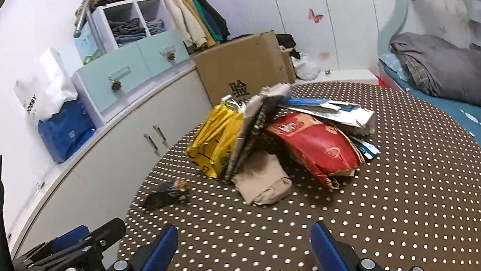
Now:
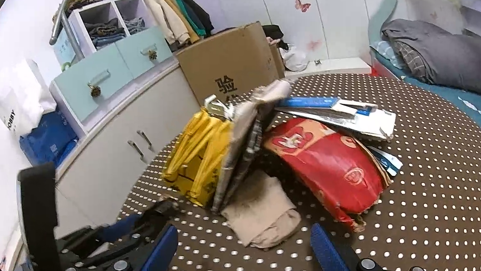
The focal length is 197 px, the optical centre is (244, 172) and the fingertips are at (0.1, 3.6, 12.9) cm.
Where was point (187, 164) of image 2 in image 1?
[208, 143]
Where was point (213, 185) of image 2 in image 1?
[227, 159]
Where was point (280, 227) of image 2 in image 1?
[276, 188]
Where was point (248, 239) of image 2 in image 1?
[251, 198]
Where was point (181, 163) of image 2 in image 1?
[203, 141]
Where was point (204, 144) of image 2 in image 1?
[221, 129]
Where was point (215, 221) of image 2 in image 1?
[225, 188]
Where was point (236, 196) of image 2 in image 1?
[244, 166]
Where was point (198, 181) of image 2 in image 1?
[216, 153]
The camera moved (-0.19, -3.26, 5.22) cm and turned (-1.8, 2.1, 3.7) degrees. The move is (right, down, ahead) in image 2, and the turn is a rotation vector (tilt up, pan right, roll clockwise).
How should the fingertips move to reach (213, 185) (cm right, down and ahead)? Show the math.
Same point in image 1: (227, 159)
Lens distortion: small
With the camera's turn undone = (227, 159) rotated by (1.8, -2.1, -3.7) degrees = (219, 154)
Disparity in y = 154 − 185 = -31 px
Pixels from centre = 154 − 172 = -18 px
Depth = (focal length × move down − pixels from centre × move ahead) / disparity = (197 × (-3.26) − (-18) × 5.22) / (-31) = (-642.22 − (-93.96)) / (-31) = -548.26 / (-31) = 17.7 cm
Right of the camera = (x − centre x) × depth / focal length = (213 − 244) × 17.7 / 197 = -2.8 cm
Down from the camera = (y − centre y) × depth / focal length = (185 − 172) × 17.7 / 197 = 1.2 cm
From the fingertips = (right, down, depth) − fingertips = (-2.8, 1.2, 17.7) − (0.1, 3.6, 12.9) = (-2.9, -2.4, 4.8) cm
Is that point where the fingertips would close? no
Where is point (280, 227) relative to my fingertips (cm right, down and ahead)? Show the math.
Same point in image 1: (276, 188)
Lens distortion: small
With the camera's turn undone = (276, 188) rotated by (1.8, -2.1, -3.7) degrees = (269, 180)
Disparity in y = 180 − 227 = -47 px
Pixels from centre = 180 − 172 = 8 px
Depth = (focal length × move down − pixels from centre × move ahead) / disparity = (197 × (-3.26) − 8 × 5.22) / (-47) = (-642.22 − 41.76) / (-47) = -683.98 / (-47) = 14.6 cm
Right of the camera ≈ 2.8 cm
Down from the camera ≈ 4.3 cm
From the fingertips = (right, down, depth) − fingertips = (2.8, 4.3, 14.6) − (0.1, 3.6, 12.9) = (2.7, 0.7, 1.7) cm
Is that point where the fingertips would close? maybe
